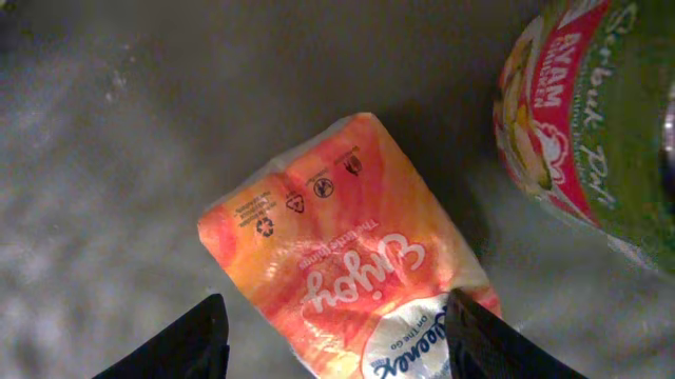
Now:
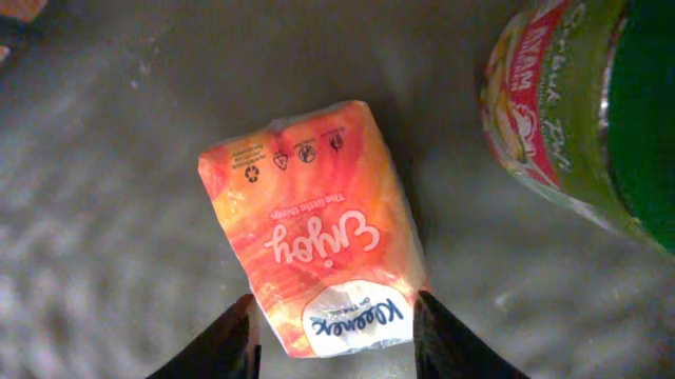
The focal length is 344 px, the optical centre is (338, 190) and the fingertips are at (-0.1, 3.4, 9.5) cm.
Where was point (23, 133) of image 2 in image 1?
out of view
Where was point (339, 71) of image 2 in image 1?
[336, 82]
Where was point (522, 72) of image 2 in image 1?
[549, 86]
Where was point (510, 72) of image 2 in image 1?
[532, 85]
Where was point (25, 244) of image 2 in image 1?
out of view
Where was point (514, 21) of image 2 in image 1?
[534, 25]
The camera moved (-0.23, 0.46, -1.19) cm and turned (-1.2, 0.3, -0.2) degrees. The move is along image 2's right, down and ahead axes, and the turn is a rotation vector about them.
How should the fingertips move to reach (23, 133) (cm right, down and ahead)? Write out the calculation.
Same point in image 1: out of view, so can't triangulate
Depth by eye ≈ 12.5 cm
Right of the camera ≈ -11.6 cm
Down from the camera ≈ -2.1 cm
Offset = (right, down, depth) − fingertips = (-11.6, -2.1, 12.5) − (-0.1, 3.4, 9.5) = (-11.5, -5.5, 3.0) cm
Between the fingers? no
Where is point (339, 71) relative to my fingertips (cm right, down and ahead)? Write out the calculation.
Same point in image 1: (336, 82)
Lens distortion: small
Corrected for the turn = (336, 82) rotated by (1.2, -0.3, 0.2) degrees = (335, 74)
Parallax in x = 335 − 339 = -4 px, too small to triangulate
Depth by eye ≈ 11.3 cm
Right of the camera = (x − centre x) × depth / focal length = (339 − 338) × 11.3 / 344 = 0.0 cm
Down from the camera = (y − centre y) × depth / focal length = (71 − 190) × 11.3 / 344 = -3.9 cm
Offset = (right, down, depth) − fingertips = (0.0, -3.9, 11.3) − (-0.1, 3.4, 9.5) = (0.1, -7.3, 1.8) cm
Between the fingers? no
